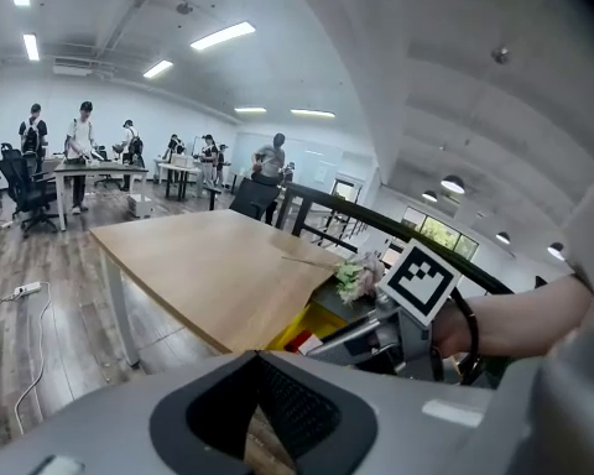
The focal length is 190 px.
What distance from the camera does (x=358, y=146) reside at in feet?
17.610

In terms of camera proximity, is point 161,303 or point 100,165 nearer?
point 161,303

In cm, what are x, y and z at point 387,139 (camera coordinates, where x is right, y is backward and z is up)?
(194.5, -371.8, 208.0)

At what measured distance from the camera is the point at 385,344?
18.0 cm

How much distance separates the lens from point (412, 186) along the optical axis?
778.2cm

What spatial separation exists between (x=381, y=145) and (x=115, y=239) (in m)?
4.447

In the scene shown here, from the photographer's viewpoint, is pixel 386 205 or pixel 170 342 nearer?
pixel 170 342

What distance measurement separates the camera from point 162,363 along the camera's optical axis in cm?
74.3

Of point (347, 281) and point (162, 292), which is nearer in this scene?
point (162, 292)

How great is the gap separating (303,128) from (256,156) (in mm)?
3387

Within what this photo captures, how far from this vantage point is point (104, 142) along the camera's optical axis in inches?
128.23

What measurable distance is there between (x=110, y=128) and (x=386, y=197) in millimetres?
10379

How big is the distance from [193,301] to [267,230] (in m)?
0.672

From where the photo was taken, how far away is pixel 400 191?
817.9cm

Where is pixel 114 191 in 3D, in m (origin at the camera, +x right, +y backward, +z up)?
(-4.255, -3.190, 1.302)

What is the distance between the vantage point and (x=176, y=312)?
0.297m

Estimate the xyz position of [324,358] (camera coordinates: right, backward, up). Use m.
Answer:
(0.035, -0.183, -0.132)

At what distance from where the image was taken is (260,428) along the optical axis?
0.626 m

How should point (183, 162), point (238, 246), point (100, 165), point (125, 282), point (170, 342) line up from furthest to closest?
point (183, 162), point (100, 165), point (125, 282), point (170, 342), point (238, 246)

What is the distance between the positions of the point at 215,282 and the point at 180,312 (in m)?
0.131

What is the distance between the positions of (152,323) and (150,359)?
293 millimetres

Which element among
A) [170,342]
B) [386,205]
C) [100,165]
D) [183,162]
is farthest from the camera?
[386,205]

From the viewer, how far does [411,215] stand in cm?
831.1
